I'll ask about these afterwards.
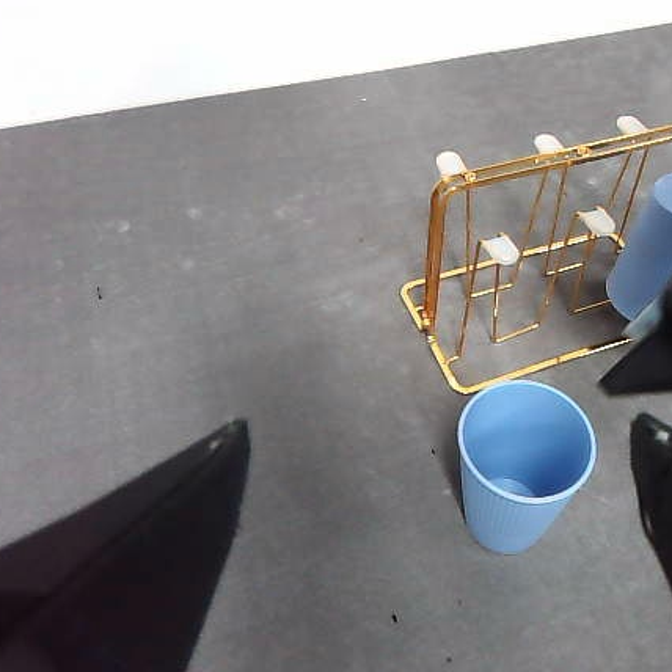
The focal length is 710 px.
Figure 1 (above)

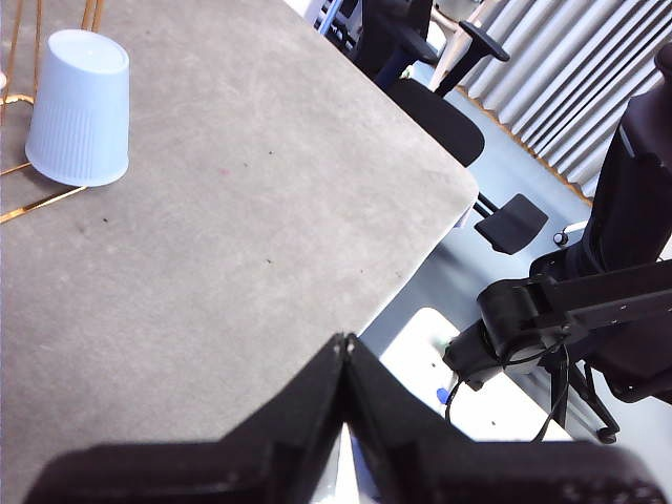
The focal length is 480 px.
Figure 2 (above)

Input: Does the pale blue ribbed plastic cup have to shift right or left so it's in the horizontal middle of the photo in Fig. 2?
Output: right
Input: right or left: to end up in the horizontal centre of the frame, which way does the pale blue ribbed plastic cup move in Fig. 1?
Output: left
